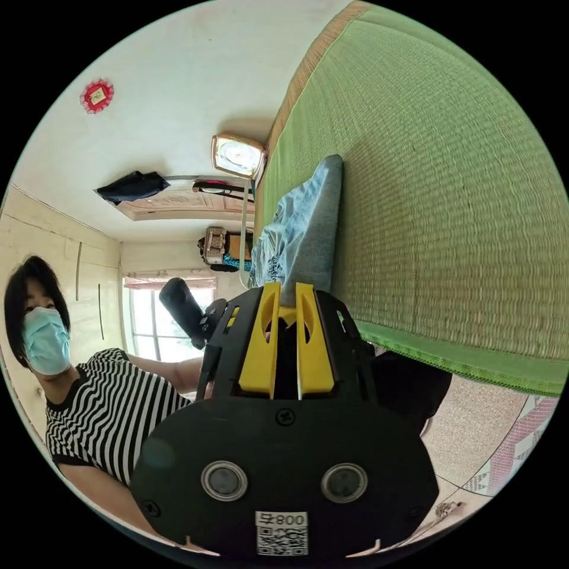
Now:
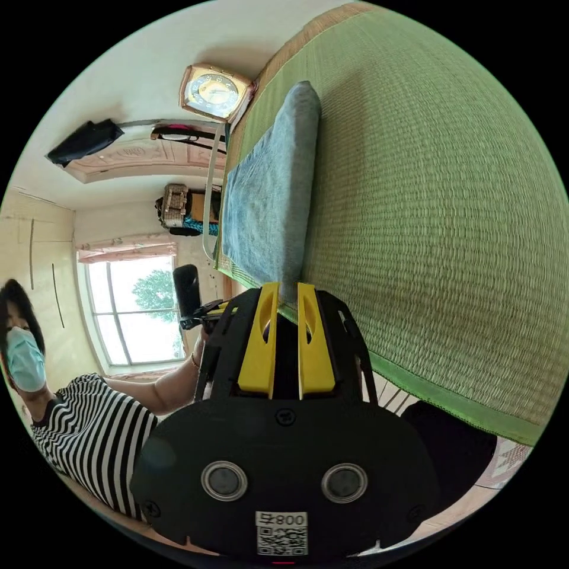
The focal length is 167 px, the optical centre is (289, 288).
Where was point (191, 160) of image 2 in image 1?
[227, 208]
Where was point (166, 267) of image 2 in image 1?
[206, 299]
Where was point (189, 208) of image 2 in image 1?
[227, 248]
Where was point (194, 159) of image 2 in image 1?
[229, 206]
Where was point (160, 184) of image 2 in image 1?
[201, 227]
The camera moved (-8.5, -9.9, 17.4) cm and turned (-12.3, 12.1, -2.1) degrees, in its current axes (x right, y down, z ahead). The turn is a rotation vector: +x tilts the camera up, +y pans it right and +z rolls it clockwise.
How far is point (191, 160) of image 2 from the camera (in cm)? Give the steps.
Match in image 1: (227, 208)
Lens distortion: too large to triangulate
Depth ≈ 100.9 cm
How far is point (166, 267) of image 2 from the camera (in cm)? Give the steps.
Match in image 1: (206, 299)
Lens distortion: too large to triangulate
Depth ≈ 199.9 cm
